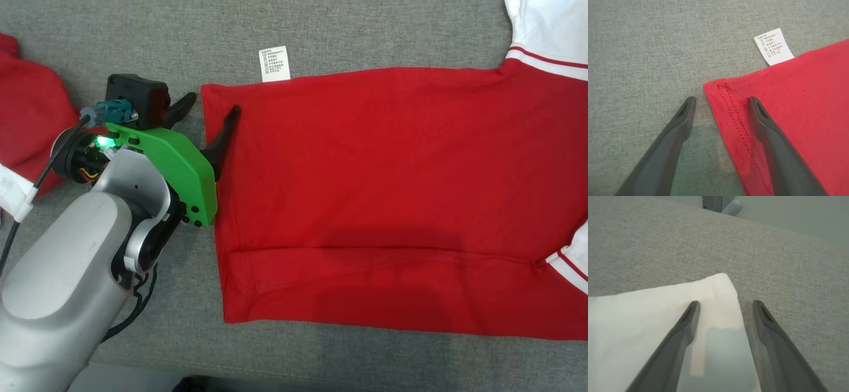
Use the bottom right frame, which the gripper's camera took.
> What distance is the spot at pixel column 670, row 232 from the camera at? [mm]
145 mm.
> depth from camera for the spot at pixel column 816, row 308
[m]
0.126 m.
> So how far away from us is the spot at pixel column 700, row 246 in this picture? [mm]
141 mm.
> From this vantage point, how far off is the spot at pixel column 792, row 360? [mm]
62 mm.
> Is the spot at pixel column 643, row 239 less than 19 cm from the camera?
Yes.
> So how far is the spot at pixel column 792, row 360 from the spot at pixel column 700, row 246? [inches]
4.9 in.
